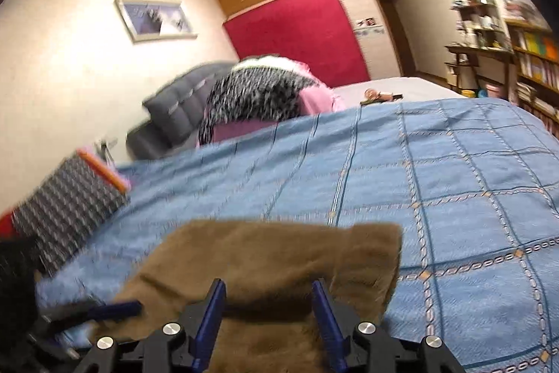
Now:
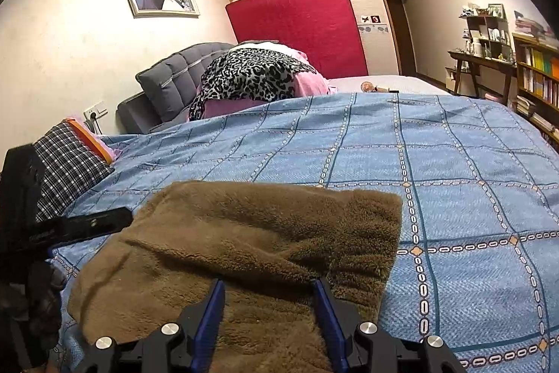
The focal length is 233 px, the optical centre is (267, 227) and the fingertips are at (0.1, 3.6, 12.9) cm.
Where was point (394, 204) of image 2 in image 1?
[394, 234]
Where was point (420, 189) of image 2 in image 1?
[428, 209]
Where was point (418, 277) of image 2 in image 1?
[426, 301]
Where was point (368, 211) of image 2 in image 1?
[369, 242]
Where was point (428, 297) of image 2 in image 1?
[434, 321]
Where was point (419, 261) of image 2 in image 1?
[427, 285]
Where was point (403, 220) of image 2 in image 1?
[412, 245]
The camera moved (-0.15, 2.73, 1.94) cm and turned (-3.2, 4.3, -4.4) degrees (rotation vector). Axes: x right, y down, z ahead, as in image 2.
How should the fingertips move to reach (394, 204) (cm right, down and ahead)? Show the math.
Same point in image 1: (394, 234)
Lens distortion: too large to triangulate
Estimated depth ≈ 13.7 cm
Right of the camera ≈ 8.4 cm
Down from the camera ≈ -1.5 cm
Offset = (right, down, depth) - fingertips = (8.4, -1.5, 13.7) - (0.1, 3.6, 12.9) = (8.3, -5.1, 0.8) cm
Would the fingertips close on that exact spot? no
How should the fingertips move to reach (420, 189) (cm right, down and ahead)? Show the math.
Same point in image 1: (428, 209)
Lens distortion: too large to triangulate
Estimated depth ≈ 26.4 cm
Right of the camera ≈ 20.9 cm
Down from the camera ≈ -5.1 cm
Offset = (right, down, depth) - fingertips = (20.9, -5.1, 26.4) - (0.1, 3.6, 12.9) = (20.8, -8.7, 13.5) cm
Would the fingertips close on that exact spot? no
